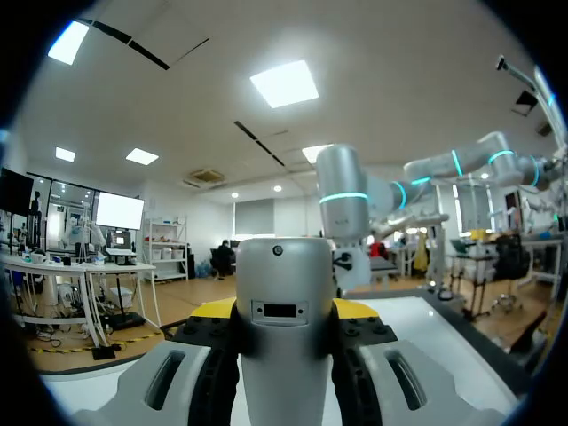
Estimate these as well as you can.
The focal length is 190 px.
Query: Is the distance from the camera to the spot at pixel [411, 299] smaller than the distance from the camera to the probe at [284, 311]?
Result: nope
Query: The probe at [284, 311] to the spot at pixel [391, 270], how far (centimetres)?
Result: 164.7cm
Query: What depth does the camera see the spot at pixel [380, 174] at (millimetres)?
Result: 3942mm
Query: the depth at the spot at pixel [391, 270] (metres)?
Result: 1.403m
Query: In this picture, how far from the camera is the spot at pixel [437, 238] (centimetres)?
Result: 171.4cm
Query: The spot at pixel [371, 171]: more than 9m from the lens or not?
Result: nope
